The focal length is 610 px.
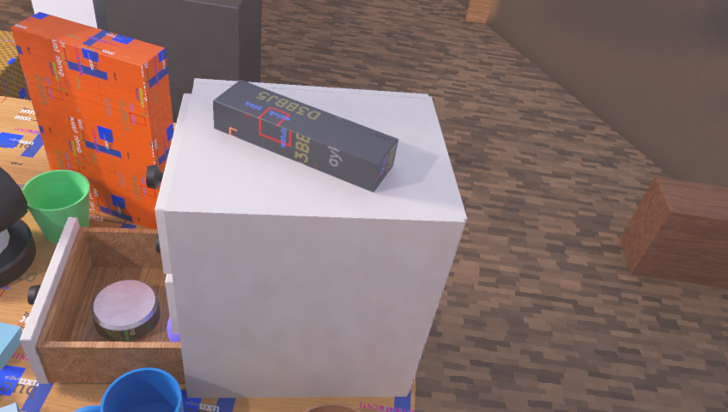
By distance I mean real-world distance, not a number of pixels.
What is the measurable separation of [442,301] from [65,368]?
1.55 metres

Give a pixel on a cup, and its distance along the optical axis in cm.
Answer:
(57, 196), 95.1 cm

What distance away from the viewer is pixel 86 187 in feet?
3.04

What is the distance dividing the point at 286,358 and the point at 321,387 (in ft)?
0.27

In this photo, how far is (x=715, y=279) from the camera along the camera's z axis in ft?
7.68

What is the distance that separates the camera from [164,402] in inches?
29.85

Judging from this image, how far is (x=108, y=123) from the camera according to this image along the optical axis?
0.86m

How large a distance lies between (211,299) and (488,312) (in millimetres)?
1628

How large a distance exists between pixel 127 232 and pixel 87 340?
0.15 m

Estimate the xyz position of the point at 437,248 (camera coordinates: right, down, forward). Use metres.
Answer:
(0.075, 0.043, 0.621)

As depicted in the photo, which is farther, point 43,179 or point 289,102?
point 43,179

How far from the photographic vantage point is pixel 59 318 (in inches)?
29.92

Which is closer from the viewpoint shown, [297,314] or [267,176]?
[267,176]

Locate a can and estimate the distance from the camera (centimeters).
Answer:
(125, 311), 80.2 centimeters

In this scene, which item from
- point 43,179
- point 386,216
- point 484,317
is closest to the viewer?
point 386,216

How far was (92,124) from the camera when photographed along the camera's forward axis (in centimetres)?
86.9

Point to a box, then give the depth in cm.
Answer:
(306, 134), 60.9 cm

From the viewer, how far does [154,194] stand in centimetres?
92.2

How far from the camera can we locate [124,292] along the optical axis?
824mm

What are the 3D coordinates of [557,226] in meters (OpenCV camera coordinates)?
(0.800, 0.083, 2.522)
